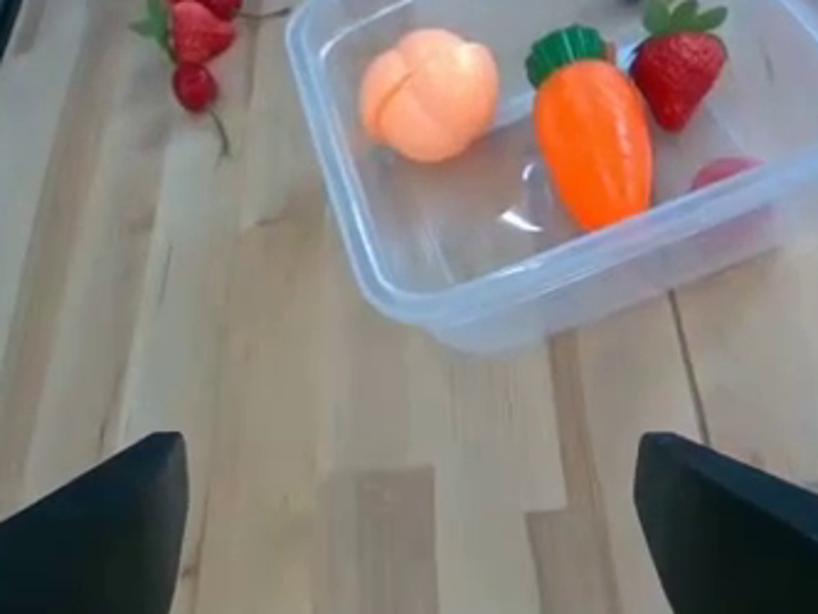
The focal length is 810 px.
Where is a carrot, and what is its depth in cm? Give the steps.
Position in the image: (590, 112)
Edges: (538, 144), (644, 104)
Size in the image = sqrt((644 - 538)**2 + (144 - 104)**2) = 113 px
Physical size ~ 3.9 cm
Distance from the camera = focal length * physical size / size in the image = 810 * 3.9 / 113 = 28.0 cm
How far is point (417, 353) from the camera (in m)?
0.302
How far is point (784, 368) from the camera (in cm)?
25.3
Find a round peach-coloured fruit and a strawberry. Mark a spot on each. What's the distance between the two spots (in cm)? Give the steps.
Round peach-coloured fruit: pixel (429, 82), depth ~ 30.5 cm
Strawberry: pixel (683, 57), depth ~ 29.1 cm
Offset in the image plane ~ 9.1 cm
Depth offset = 30.5 - 29.1 = 1.4 cm
Distance = sqrt(offset in the image plane**2 + depth offset**2) = sqrt(9.1**2 + 1.4**2) = 9.2 cm
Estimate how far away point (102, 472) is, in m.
0.091
